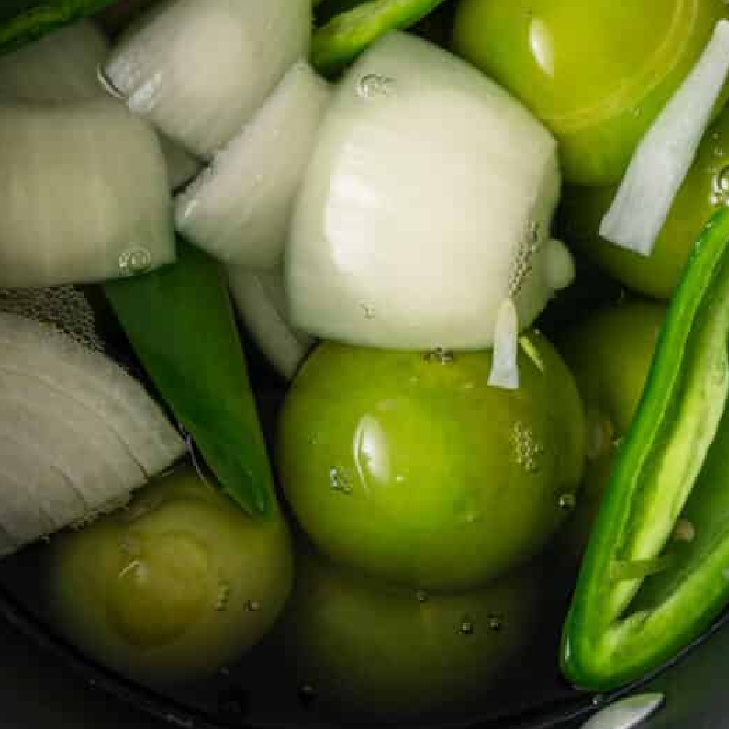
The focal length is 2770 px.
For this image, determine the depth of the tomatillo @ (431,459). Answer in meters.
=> About 0.455 m.
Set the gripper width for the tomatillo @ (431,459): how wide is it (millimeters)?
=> That'd be about 50 mm.
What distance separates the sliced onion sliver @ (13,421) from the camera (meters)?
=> Estimated at 0.462 m.
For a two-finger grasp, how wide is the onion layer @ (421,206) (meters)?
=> Probably around 0.049 m.
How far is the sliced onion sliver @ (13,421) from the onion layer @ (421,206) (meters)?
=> My estimate is 0.077 m.
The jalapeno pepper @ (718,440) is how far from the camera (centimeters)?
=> Roughly 45.7 cm.
